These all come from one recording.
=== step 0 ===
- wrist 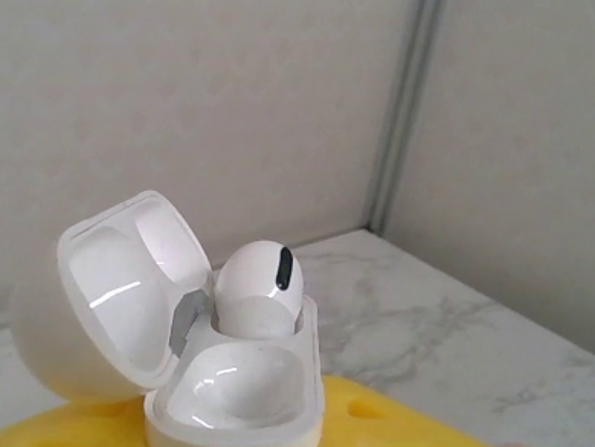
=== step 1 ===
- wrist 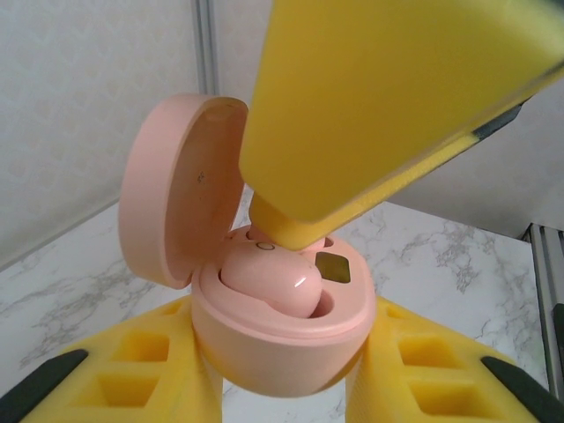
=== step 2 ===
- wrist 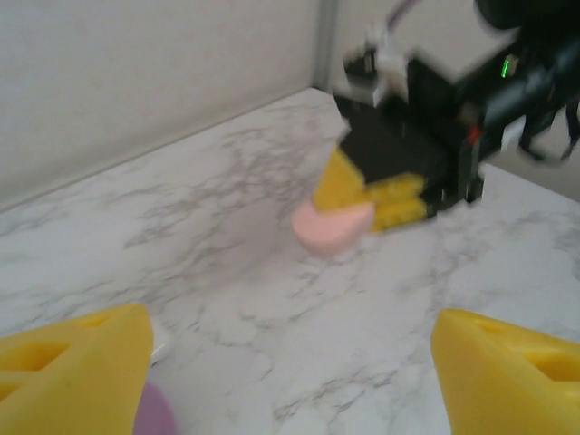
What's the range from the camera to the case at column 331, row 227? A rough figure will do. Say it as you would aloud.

Twenty-two centimetres

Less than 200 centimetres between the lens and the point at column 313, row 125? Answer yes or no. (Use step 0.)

Yes

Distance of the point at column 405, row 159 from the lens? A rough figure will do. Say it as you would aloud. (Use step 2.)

Twenty centimetres

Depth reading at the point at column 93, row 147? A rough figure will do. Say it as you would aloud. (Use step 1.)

Sixty centimetres

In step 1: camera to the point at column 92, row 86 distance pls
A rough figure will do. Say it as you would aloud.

Fifty-seven centimetres

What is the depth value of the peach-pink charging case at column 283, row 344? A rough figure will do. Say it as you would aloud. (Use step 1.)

Six centimetres

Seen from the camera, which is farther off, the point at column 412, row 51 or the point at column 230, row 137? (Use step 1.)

The point at column 230, row 137

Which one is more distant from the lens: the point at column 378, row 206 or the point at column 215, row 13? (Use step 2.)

The point at column 215, row 13

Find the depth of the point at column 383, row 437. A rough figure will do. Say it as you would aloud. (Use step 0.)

Seven centimetres

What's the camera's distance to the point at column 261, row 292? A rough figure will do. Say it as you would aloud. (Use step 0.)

Nine centimetres

